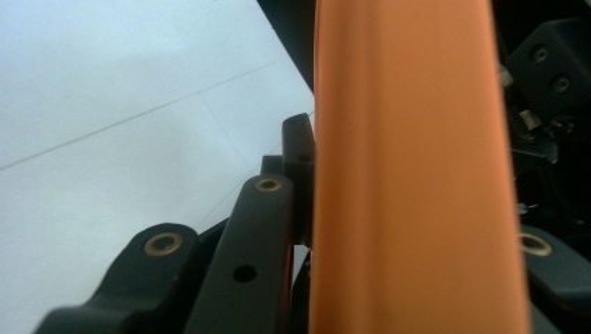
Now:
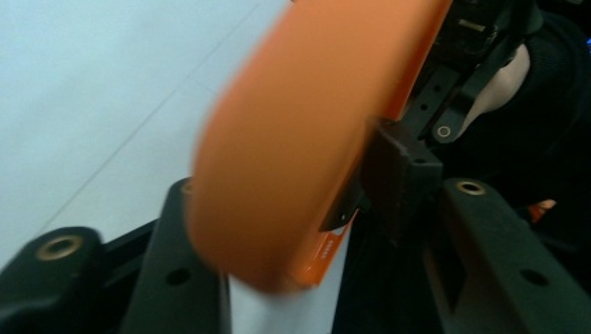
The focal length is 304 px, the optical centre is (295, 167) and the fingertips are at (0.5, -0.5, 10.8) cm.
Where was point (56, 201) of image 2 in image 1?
[18, 149]
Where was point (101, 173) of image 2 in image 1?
[81, 142]
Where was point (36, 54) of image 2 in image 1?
out of view
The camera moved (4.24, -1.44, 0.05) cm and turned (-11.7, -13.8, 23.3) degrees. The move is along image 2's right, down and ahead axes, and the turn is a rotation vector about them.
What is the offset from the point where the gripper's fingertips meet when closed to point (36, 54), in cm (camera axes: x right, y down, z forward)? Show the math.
Match in image 1: out of view, so can't triangulate
Estimated depth ≈ 22.8 cm
Right of the camera ≈ -19.6 cm
Down from the camera ≈ -8.5 cm
Offset = (right, down, depth) − fingertips = (-19.6, -8.5, 22.8) − (0.5, -0.5, 10.8) = (-20.1, -8.0, 12.0) cm
Between the fingers? no
